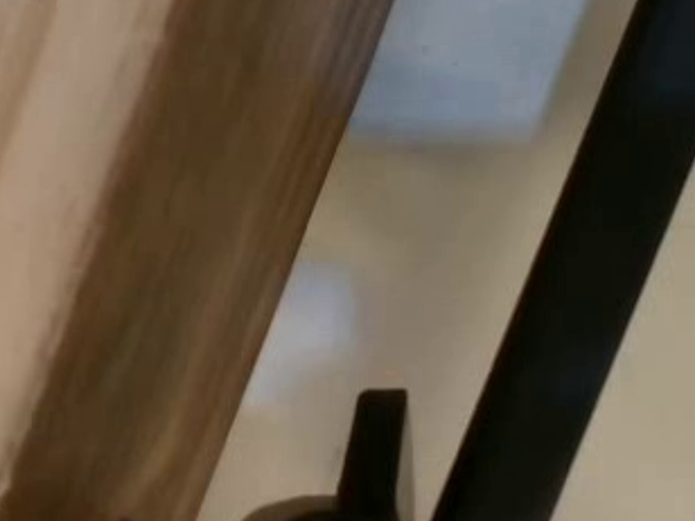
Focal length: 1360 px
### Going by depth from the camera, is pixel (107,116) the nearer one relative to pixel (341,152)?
Yes

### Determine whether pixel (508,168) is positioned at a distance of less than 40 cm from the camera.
Yes

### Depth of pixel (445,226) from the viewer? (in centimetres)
25.1 cm

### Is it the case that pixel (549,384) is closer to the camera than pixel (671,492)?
Yes

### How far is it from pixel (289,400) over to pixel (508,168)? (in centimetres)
6.0 cm

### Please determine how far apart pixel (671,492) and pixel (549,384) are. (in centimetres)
8.6 cm

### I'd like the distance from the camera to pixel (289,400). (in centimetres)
25.9 cm

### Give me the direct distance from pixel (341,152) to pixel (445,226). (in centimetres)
2.4 cm

